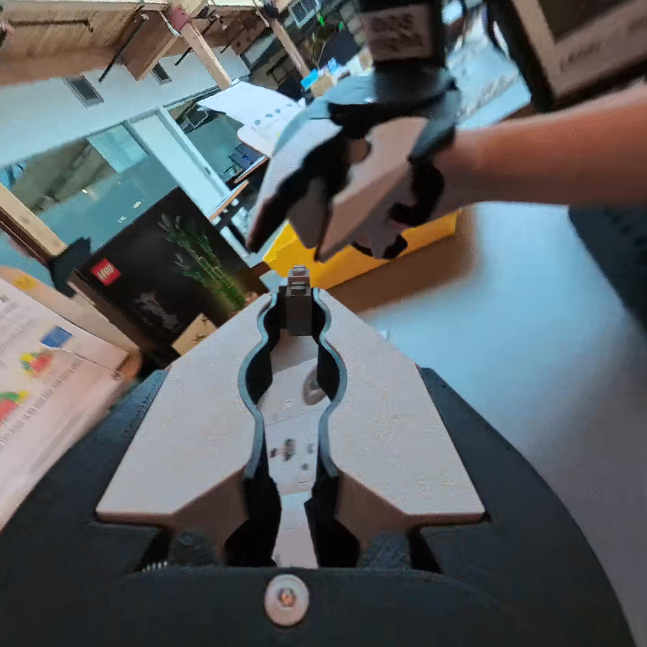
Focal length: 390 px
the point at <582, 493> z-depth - 22 cm
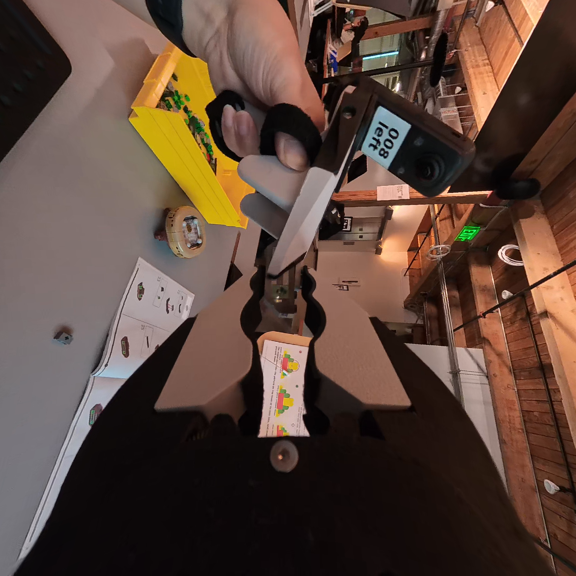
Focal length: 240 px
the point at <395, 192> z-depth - 352 cm
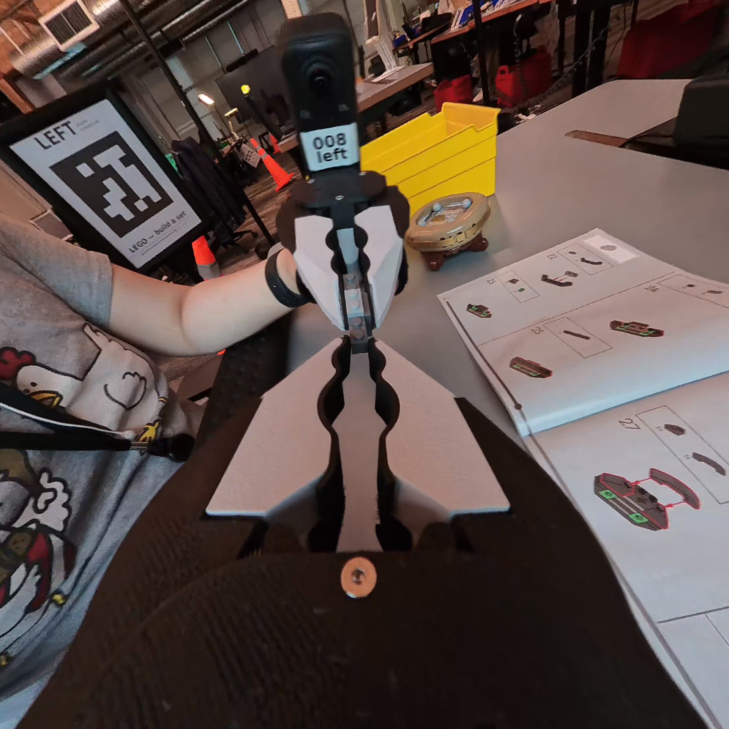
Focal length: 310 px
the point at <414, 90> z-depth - 145 cm
